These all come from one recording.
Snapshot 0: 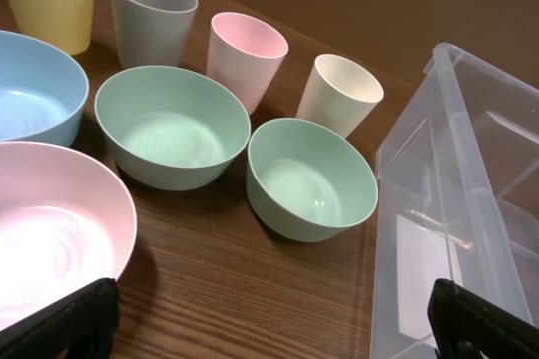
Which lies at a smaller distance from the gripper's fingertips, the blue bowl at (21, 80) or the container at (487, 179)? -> the container
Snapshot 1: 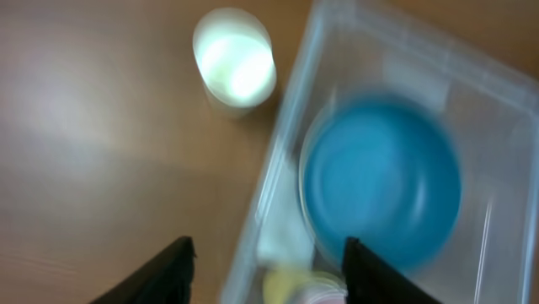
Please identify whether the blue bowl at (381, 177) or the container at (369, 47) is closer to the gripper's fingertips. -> the blue bowl
